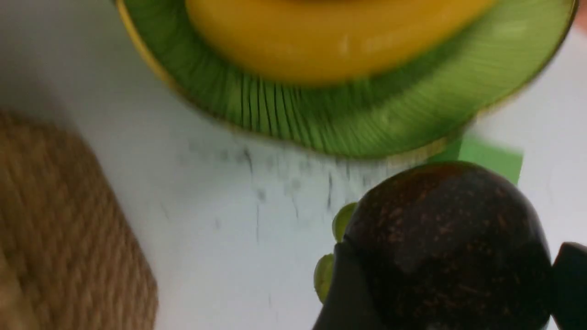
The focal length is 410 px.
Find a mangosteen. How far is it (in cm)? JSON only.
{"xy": [445, 239], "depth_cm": 10.1}
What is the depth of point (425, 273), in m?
0.099
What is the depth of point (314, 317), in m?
0.231
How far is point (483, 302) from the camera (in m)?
0.096
